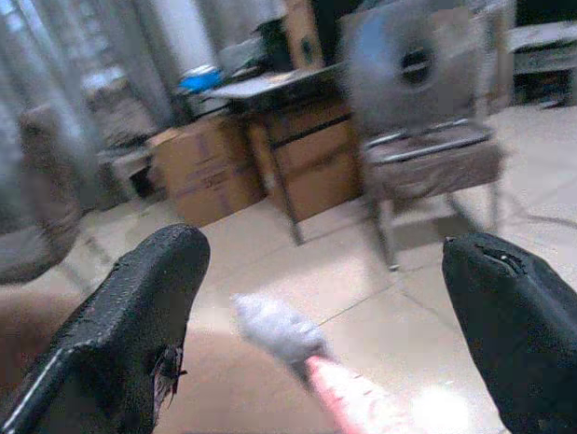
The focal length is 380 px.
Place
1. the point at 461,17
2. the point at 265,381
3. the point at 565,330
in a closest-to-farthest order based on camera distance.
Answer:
the point at 565,330, the point at 265,381, the point at 461,17

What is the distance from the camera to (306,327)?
2.502 ft

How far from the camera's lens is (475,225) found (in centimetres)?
142.6

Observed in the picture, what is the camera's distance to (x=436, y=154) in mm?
1146

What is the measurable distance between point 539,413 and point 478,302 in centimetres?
2.2

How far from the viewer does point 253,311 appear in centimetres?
83.3

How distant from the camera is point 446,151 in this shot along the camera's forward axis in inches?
45.15

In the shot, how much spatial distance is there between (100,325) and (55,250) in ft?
4.827

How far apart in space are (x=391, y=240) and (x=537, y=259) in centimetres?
124.4

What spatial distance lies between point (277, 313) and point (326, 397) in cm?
21.2

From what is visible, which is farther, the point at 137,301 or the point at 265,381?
the point at 265,381

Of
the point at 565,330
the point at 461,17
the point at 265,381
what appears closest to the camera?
the point at 565,330

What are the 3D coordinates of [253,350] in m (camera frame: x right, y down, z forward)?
(-0.070, 0.265, 0.756)

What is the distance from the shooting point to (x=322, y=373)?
0.684 metres

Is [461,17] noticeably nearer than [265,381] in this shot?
No

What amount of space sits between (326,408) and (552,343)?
64.0 centimetres

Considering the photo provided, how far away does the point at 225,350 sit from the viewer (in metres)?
0.757

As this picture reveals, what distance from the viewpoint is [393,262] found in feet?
4.357

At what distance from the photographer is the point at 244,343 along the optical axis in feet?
2.535

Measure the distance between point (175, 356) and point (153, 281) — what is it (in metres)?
0.018

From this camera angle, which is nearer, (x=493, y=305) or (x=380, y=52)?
(x=493, y=305)

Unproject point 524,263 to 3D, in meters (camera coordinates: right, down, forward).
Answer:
(0.045, 0.009, 0.072)

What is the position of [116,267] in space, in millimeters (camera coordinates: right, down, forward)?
(-35, 10, 78)
